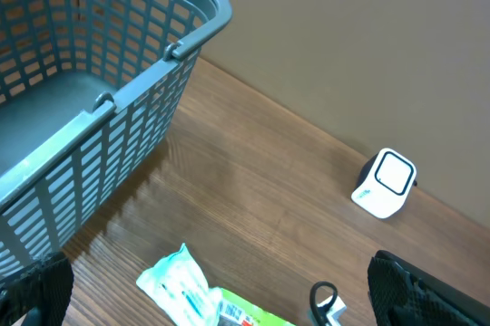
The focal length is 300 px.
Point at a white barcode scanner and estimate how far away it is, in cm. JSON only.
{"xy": [387, 177], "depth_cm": 60.5}
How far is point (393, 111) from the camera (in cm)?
64.1
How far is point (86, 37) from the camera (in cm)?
50.3
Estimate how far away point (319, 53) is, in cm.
62.8
